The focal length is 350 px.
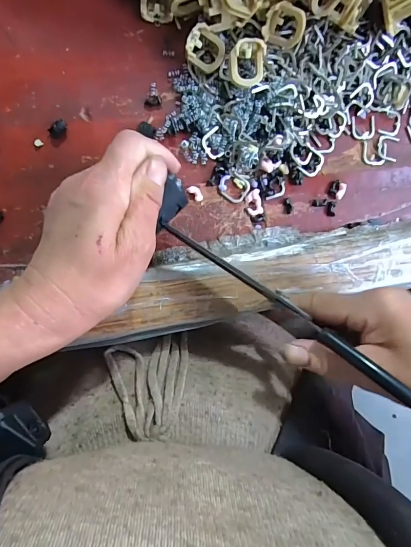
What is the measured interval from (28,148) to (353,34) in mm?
230

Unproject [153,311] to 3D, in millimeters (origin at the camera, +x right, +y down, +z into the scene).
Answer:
(-35, 26, 235)

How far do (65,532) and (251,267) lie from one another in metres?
0.18

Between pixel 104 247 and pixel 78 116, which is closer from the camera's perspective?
pixel 104 247

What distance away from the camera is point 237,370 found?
9.87 inches

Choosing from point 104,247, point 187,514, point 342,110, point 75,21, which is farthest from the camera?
point 342,110

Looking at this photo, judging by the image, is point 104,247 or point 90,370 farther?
point 90,370

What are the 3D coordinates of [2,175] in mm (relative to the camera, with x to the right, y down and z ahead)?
(-131, -63, 225)

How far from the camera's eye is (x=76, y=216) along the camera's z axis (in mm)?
166

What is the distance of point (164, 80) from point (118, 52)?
33mm

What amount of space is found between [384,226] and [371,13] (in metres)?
0.14

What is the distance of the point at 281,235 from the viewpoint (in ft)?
0.84

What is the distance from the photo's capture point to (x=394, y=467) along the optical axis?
0.34 m

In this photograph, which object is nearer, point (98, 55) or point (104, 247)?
point (104, 247)

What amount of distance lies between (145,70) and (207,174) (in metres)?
0.08

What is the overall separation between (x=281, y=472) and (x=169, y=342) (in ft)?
0.43

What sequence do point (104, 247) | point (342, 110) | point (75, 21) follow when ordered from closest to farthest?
point (104, 247)
point (75, 21)
point (342, 110)

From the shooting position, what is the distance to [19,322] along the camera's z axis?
0.16 meters

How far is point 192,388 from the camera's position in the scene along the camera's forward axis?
229 millimetres

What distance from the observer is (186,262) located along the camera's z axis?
0.794ft

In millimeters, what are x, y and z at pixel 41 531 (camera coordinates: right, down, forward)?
(-48, 76, 103)

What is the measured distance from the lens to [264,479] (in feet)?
0.46

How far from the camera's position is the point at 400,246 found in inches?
10.29
